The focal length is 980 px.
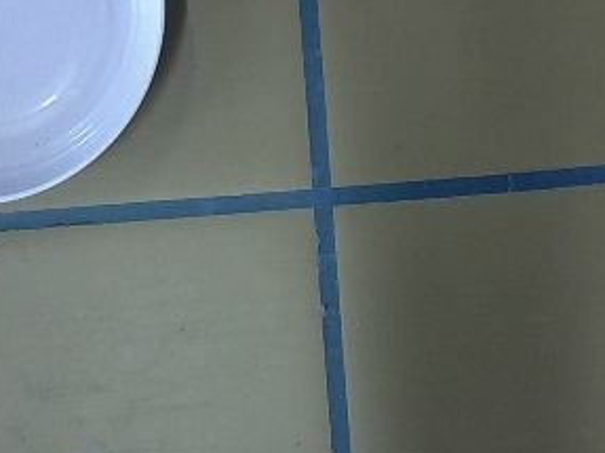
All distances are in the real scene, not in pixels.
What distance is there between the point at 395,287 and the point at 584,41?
6.38 inches

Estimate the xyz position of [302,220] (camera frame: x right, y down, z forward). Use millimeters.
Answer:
(0, -4, 513)

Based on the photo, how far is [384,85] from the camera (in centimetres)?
50.1

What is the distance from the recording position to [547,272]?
0.512 meters

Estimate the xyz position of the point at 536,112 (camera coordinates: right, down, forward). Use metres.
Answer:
(0.122, -0.059, 0.500)

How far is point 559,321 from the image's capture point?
0.516m

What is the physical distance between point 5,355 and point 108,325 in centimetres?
5.7

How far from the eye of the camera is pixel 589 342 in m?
0.517

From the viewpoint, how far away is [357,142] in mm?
506

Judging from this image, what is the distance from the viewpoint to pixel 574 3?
1.611 ft

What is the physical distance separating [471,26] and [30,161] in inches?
9.34

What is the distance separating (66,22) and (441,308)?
0.807 ft

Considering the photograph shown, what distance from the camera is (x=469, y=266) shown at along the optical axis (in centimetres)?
51.3

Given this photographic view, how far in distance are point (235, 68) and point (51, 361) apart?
0.183 m

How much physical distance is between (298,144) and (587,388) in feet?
0.653

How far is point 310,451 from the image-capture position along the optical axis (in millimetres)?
531

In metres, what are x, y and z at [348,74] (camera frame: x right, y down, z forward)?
(0.024, -0.079, 0.501)

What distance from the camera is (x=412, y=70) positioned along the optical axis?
0.499m
